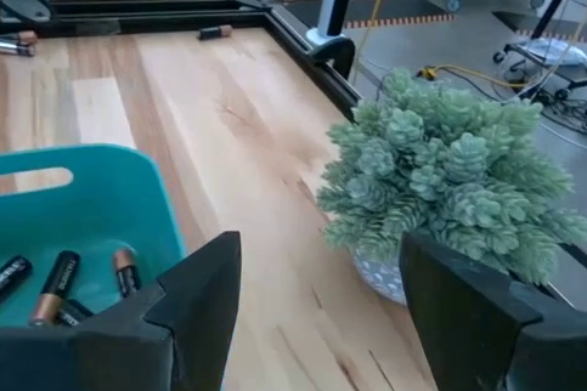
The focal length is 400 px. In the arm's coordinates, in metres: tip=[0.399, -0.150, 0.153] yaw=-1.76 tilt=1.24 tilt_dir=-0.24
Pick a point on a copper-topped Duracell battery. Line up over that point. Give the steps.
Copper-topped Duracell battery: at (10, 276)
Spot straight below the gripper: below the image
Gap right in the image: about -0.157 m
Gap up in the image: about 0.072 m
Image right, in the arm's axes = (cos(yaw), sin(yaw)) = (cos(-1.76), sin(-1.76)) = (-0.188, -0.982)
Image up, in the arm's axes = (-sin(yaw), cos(yaw)) = (0.982, -0.188)
Move = gap right * image right + gap up * image up = -0.157 * (-0.188, -0.982) + 0.072 * (0.982, -0.188) = (0.100, 0.141) m
Goal = tip + move = (0.399, -0.150) + (0.100, 0.141) = (0.499, -0.009) m
Length of the move = sqrt(0.100^2 + 0.141^2) = 0.173 m
Lined up before the move (within 0.02 m)? 0.173 >= 0.02, so no
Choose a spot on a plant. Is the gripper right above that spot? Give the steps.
Plant: at (441, 174)
Spot straight below the gripper: below the image
Gap right in the image: about 0.076 m
Gap up in the image: about 0.086 m
Image right, in the arm's axes = (cos(yaw), sin(yaw)) = (cos(-1.76), sin(-1.76)) = (-0.188, -0.982)
Image up, in the arm's axes = (-sin(yaw), cos(yaw)) = (0.982, -0.188)
Move = gap right * image right + gap up * image up = 0.076 * (-0.188, -0.982) + 0.086 * (0.982, -0.188) = (0.070, -0.091) m
Goal = tip + move = (0.399, -0.150) + (0.070, -0.091) = (0.469, -0.241) m
Length of the move = sqrt(0.070^2 + (-0.091)^2) = 0.115 m
Lined up (within 0.02 m)? 0.115 >= 0.02, so no
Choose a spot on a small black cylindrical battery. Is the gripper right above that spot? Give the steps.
Small black cylindrical battery: at (74, 309)
Spot straight below the gripper: below the image
Gap right in the image: about -0.115 m
Gap up in the image: about 0.058 m
Image right, in the arm's axes = (cos(yaw), sin(yaw)) = (cos(-1.76), sin(-1.76)) = (-0.188, -0.982)
Image up, in the arm's axes = (-sin(yaw), cos(yaw)) = (0.982, -0.188)
Move = gap right * image right + gap up * image up = -0.115 * (-0.188, -0.982) + 0.058 * (0.982, -0.188) = (0.079, 0.102) m
Goal = tip + move = (0.399, -0.150) + (0.079, 0.102) = (0.478, -0.048) m
Length of the move = sqrt(0.079^2 + 0.102^2) = 0.129 m
Lined up (within 0.02 m)? 0.129 >= 0.02, so no
